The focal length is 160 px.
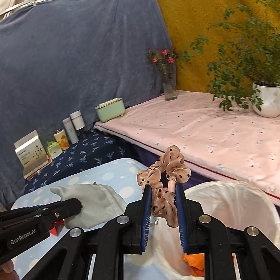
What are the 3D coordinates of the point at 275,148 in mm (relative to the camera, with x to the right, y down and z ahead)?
(378, 16, 320)

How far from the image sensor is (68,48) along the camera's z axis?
895 mm

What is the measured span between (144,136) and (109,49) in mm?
825

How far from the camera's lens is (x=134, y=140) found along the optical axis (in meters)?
0.660

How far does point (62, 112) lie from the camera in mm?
1026

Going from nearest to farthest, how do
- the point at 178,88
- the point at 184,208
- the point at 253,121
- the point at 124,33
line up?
the point at 184,208 < the point at 253,121 < the point at 124,33 < the point at 178,88

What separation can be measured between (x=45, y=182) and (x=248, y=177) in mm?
860

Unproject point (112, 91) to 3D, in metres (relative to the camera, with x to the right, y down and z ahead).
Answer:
(-0.218, -0.371, 1.161)

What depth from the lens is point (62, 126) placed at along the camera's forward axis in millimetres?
1053

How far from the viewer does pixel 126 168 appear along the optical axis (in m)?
0.538

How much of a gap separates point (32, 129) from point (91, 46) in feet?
2.365

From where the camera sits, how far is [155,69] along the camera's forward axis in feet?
3.990

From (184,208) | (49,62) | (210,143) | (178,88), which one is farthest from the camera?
(178,88)

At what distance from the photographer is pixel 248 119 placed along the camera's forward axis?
1.701 feet

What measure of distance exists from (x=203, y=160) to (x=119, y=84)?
3.200ft

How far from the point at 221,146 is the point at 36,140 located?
3.623ft

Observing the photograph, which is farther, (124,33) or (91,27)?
(124,33)

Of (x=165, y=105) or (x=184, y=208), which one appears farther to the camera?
(x=165, y=105)

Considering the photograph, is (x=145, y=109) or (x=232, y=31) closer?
(x=232, y=31)

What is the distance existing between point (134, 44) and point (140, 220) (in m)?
1.273

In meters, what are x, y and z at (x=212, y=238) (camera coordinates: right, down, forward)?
(0.033, 0.046, 0.057)

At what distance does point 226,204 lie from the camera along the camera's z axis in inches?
12.86

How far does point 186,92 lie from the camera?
1.206 meters
